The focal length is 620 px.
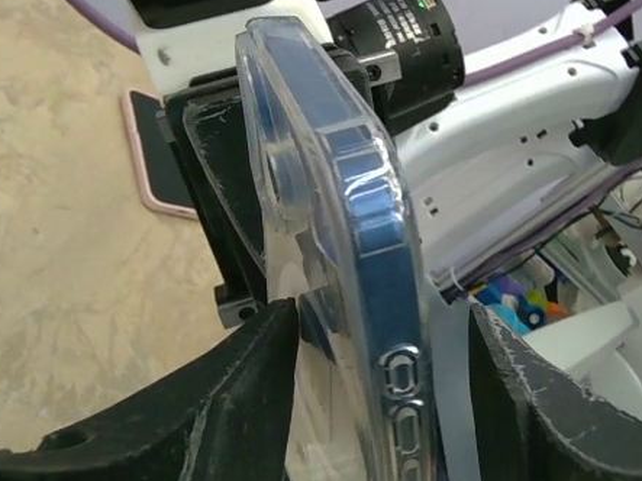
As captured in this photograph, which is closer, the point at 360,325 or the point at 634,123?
the point at 360,325

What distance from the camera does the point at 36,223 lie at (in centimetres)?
51.1

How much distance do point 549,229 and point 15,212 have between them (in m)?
0.629

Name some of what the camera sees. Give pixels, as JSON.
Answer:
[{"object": "clear plastic case", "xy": [307, 194]}]

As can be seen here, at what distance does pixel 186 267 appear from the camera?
597mm

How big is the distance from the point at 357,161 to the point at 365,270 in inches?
0.54

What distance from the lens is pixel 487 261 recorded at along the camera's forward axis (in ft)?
2.905

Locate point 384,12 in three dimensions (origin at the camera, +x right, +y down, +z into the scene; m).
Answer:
(0.029, -0.103, 0.275)

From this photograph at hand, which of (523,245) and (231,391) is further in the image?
(523,245)

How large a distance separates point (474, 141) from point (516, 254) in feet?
1.735

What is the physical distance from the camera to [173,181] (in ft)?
2.099

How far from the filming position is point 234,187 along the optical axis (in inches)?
7.60

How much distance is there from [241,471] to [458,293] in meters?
0.839

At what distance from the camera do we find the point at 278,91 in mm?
99

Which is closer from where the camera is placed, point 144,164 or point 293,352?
point 293,352

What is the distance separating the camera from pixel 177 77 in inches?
8.00

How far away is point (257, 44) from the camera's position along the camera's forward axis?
0.114 meters

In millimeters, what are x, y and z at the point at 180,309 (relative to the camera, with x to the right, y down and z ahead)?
(-118, 58, 561)
